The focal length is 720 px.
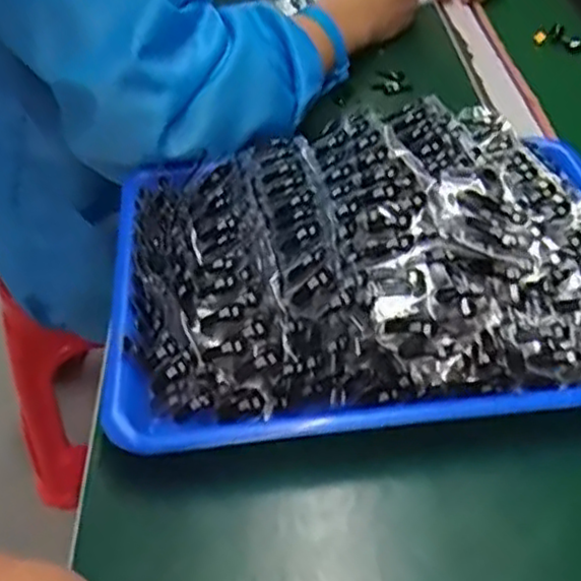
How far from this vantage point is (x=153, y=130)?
0.51 m

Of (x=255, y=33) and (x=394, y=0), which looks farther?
(x=394, y=0)

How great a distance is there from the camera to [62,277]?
32.12 inches

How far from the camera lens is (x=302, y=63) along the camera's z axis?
1.882 ft

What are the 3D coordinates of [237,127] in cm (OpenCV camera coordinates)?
(-4.0, -12.3, 54.6)

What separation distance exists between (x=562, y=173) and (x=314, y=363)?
23.3 cm

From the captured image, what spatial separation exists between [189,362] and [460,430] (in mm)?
151

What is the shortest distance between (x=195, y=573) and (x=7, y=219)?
58.0 centimetres

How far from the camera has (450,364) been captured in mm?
386

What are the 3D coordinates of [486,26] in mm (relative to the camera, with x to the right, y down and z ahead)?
(204, -275, 755)

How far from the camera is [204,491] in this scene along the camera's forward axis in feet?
1.21

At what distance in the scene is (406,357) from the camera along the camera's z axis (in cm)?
38.3

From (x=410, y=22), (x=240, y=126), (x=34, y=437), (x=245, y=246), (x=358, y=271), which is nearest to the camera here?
(x=358, y=271)

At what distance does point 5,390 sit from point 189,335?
126.4cm

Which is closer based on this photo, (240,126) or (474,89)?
(240,126)

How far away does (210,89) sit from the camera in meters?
0.53

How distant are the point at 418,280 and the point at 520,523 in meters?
0.13

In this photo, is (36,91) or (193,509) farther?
(36,91)

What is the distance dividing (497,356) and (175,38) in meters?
0.31

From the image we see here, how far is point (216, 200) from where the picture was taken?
0.48m

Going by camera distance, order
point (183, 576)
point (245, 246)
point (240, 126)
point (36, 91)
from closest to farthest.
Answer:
1. point (183, 576)
2. point (245, 246)
3. point (240, 126)
4. point (36, 91)

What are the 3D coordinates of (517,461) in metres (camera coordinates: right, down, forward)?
(0.119, 0.090, 0.377)

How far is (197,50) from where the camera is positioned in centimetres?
52.2
